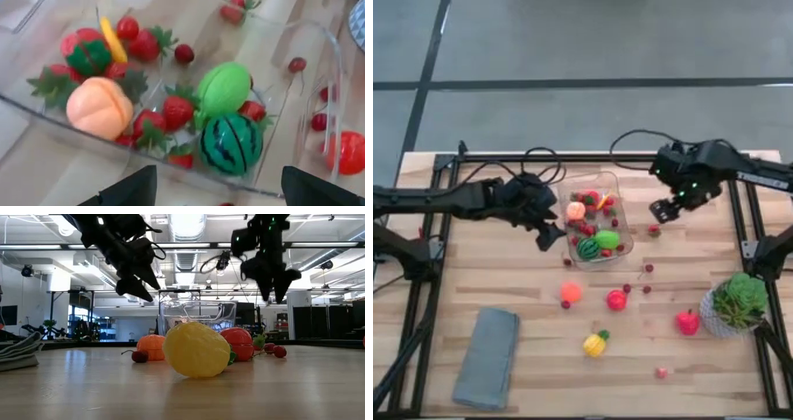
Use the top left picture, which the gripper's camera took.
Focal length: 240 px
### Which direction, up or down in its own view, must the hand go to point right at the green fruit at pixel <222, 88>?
up

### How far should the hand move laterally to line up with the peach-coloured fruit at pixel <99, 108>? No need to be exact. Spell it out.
left by nine centimetres

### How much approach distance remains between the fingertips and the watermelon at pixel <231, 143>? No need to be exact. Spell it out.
nine centimetres

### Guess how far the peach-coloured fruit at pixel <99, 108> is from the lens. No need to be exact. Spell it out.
nineteen centimetres

